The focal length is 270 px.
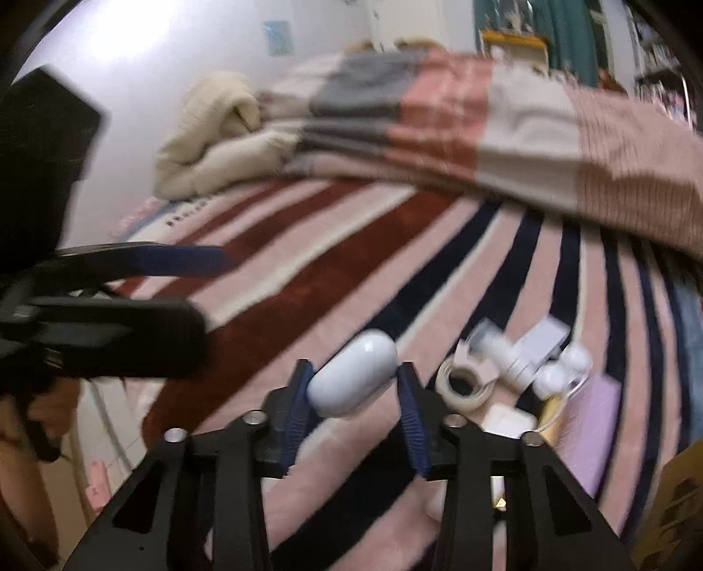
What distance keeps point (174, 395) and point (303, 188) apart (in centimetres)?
39.8

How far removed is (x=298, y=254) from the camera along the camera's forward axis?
0.309 meters

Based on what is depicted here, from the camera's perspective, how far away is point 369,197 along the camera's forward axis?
0.400 m

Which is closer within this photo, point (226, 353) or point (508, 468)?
point (508, 468)

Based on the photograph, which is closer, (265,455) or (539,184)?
(265,455)

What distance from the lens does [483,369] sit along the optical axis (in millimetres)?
165

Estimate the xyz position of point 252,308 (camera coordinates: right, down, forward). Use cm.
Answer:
(-9.6, 0.8, 25.3)

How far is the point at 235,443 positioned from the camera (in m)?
0.064

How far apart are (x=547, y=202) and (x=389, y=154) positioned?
0.877 ft

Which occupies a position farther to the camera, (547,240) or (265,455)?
(547,240)

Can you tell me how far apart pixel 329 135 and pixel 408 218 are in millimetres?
264

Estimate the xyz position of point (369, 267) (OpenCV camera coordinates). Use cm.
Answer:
(1.9, -3.3, 27.7)

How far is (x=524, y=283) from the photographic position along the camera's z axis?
0.767 feet

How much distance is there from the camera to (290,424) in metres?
0.079

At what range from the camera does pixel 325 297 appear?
0.251m

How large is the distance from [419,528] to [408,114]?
20.46 inches

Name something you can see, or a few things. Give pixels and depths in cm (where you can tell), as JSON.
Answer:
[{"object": "white bottle", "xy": [505, 352], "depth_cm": 16.6}, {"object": "striped blanket", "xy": [308, 264], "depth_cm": 29.2}, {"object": "white box", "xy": [542, 338], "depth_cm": 17.1}, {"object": "purple box", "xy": [591, 422]}, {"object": "white rounded case", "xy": [352, 380], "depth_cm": 10.5}, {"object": "cream blanket", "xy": [211, 132], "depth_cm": 49.5}]

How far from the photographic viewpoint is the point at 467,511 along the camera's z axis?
0.139 feet
